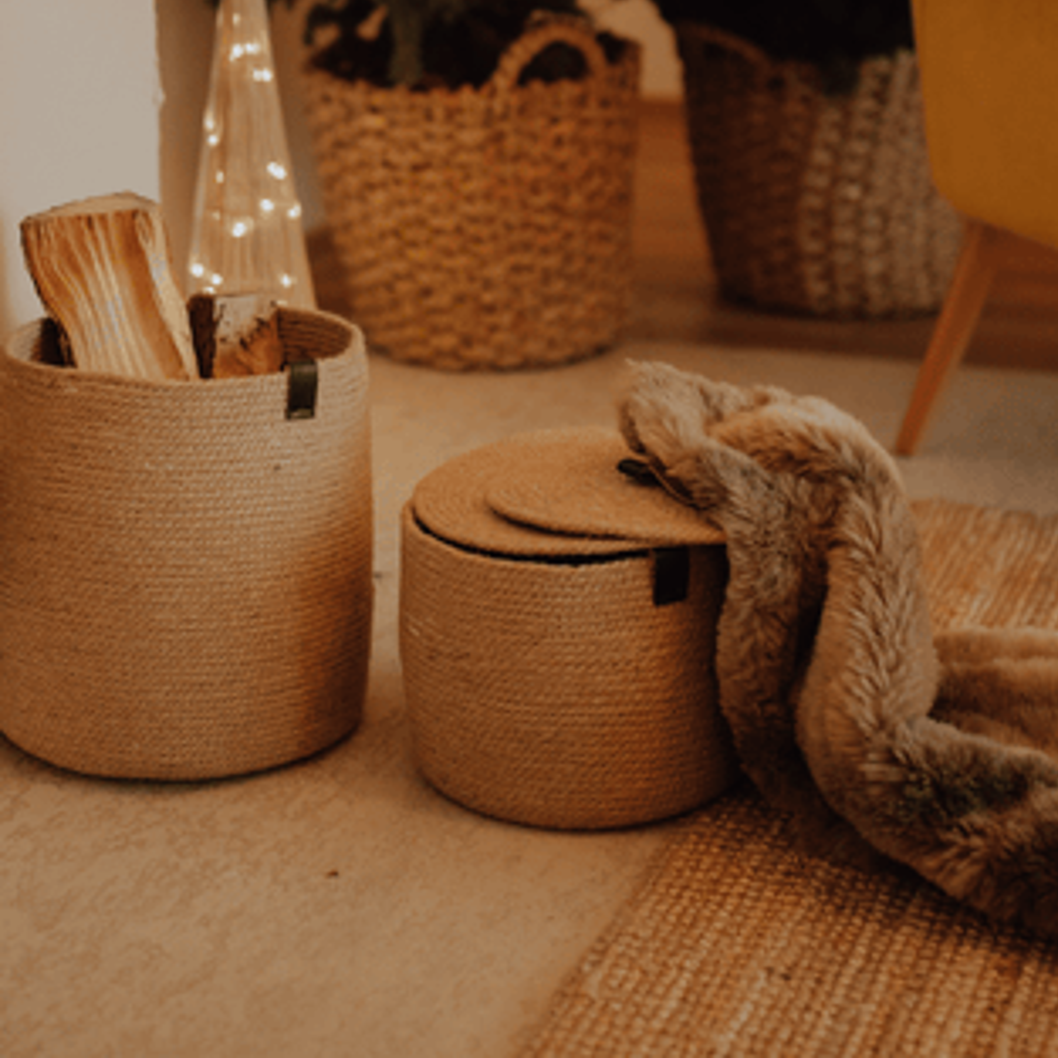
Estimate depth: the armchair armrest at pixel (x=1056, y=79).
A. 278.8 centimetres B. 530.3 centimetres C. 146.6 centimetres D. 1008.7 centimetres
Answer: A
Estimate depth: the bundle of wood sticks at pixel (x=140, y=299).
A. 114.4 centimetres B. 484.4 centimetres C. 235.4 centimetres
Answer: C
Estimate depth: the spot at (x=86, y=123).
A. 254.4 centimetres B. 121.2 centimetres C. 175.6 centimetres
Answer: A
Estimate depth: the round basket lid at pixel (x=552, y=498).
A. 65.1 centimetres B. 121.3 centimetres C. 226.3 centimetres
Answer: C
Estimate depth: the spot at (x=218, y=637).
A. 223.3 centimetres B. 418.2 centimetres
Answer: A
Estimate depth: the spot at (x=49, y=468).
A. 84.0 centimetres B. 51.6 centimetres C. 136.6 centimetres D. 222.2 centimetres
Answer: D
